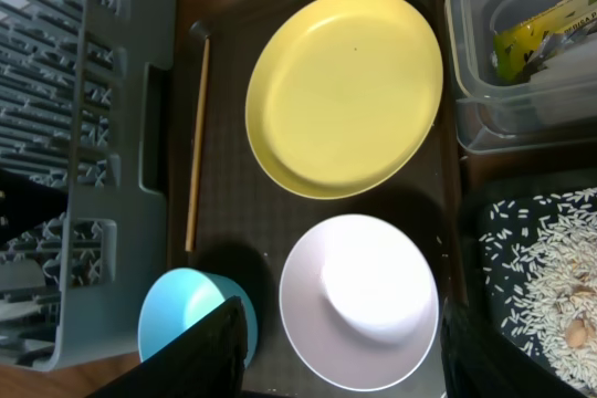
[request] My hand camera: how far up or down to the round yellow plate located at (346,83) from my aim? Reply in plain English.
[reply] On the wrist cam picture, the round yellow plate located at (346,83) is away from where the fingers aim, vertically, by 3.1 cm up.
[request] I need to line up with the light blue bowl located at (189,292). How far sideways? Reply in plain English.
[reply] The lateral move that lines the hand up with the light blue bowl located at (189,292) is 15.0 cm left.
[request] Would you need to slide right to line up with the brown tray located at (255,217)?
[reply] no
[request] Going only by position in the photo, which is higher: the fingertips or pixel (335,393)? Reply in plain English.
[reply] In the photo, the fingertips appear higher than pixel (335,393).
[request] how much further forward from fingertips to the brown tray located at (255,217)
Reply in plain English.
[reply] The forward distance from the fingertips along the gripper's pointing direction to the brown tray located at (255,217) is 23.9 cm.
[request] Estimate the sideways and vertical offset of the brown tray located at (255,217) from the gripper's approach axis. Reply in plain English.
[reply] To center the brown tray located at (255,217) on the tool axis, the gripper moves 8.3 cm left and 9.2 cm down.
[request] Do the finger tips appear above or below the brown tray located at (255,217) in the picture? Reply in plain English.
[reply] The finger tips appear below the brown tray located at (255,217) in the picture.
